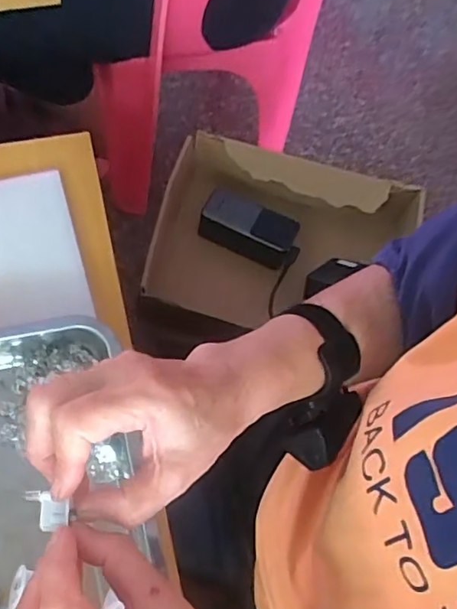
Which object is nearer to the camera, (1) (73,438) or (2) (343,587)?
(1) (73,438)

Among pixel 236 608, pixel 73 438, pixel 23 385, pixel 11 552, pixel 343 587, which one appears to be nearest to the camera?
pixel 73 438

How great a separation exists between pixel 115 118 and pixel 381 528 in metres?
0.96

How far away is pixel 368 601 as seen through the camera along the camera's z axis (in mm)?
304

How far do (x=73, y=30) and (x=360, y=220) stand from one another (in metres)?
0.56

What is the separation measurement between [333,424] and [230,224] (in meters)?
0.47

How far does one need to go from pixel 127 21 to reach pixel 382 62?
33.28 inches

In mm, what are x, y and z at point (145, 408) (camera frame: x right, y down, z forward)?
(-40, 51, 255)

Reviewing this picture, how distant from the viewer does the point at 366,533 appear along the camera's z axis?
318 mm

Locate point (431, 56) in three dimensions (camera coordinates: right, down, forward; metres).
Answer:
(0.496, -0.613, 1.620)

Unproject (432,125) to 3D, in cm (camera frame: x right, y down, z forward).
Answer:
(46.9, -40.9, 149.2)

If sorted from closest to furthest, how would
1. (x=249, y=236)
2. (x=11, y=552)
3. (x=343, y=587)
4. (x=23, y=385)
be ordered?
1. (x=343, y=587)
2. (x=11, y=552)
3. (x=23, y=385)
4. (x=249, y=236)

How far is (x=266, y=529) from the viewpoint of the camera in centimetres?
45.6

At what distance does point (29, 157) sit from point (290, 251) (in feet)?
1.29

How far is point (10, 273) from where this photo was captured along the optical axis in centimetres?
52.7

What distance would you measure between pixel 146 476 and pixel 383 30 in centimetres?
161.1

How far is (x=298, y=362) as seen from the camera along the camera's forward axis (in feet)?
1.23

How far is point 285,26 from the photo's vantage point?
106.2cm

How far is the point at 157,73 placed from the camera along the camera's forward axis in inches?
40.24

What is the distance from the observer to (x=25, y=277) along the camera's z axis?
1.734ft

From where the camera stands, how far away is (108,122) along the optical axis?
1.09 meters

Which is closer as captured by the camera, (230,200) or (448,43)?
(230,200)

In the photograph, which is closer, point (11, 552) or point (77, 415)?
point (77, 415)
